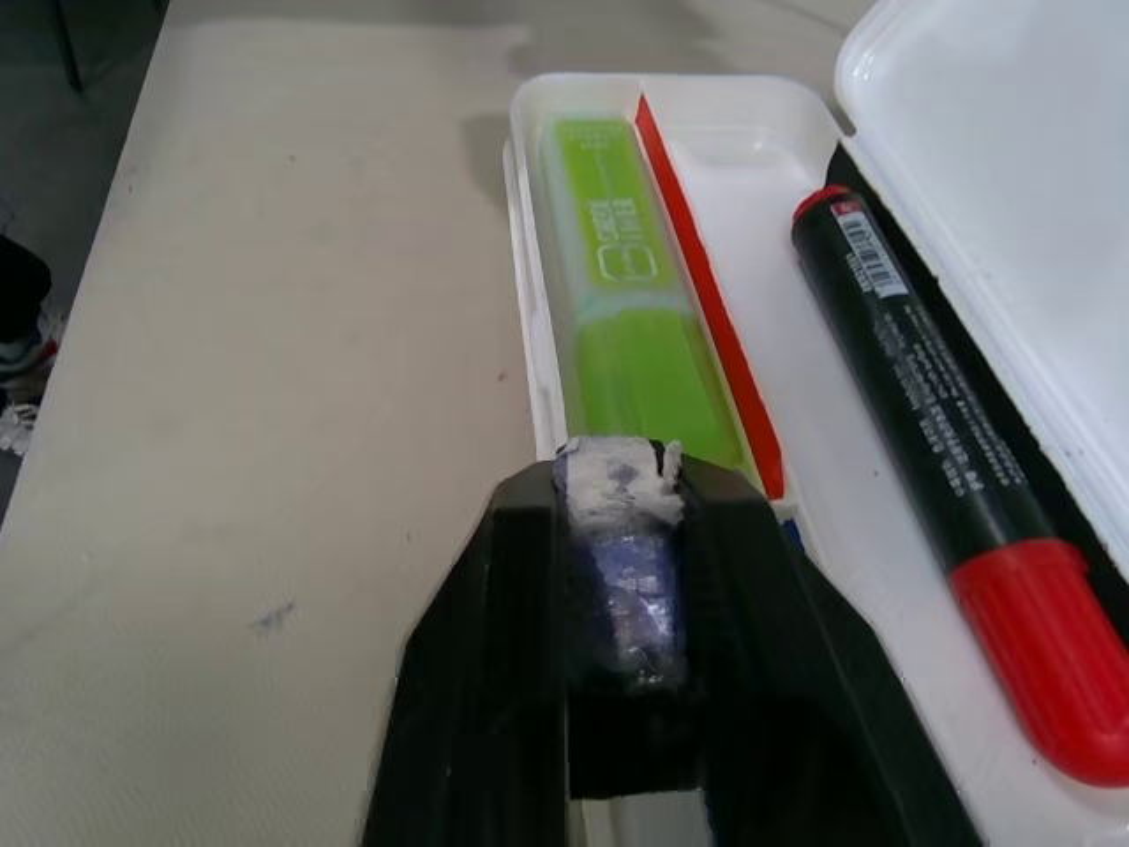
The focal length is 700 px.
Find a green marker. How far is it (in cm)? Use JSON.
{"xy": [632, 348], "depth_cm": 13.7}
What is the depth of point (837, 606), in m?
0.066
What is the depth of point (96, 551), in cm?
12.4
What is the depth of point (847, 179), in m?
0.180
